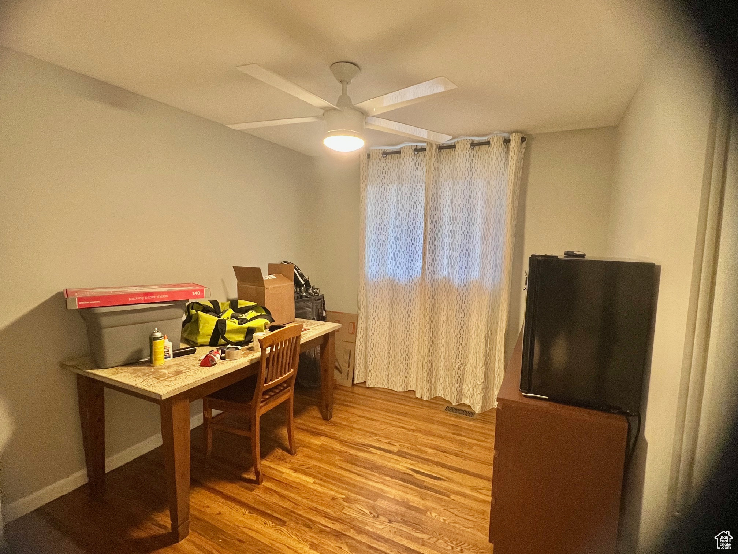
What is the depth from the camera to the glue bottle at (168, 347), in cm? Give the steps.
Edges: (164, 334), (165, 361)
Actual size across the line of sight ≈ 14.4 cm
Size in pixels = √((165 − 164)² + (361 − 334)²) = 27 px
Focal length ≈ 350 px
Depth = focal length × actual size ÷ size in pixels = 350 × 14.4 ÷ 27 = 186.7 cm
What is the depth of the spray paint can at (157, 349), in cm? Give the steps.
Edges: (156, 328), (156, 366)
Actual size across the line of sight ≈ 19.4 cm
Size in pixels = 366 − 328 = 38 px
Depth = focal length × actual size ÷ size in pixels = 350 × 19.4 ÷ 38 = 178.7 cm
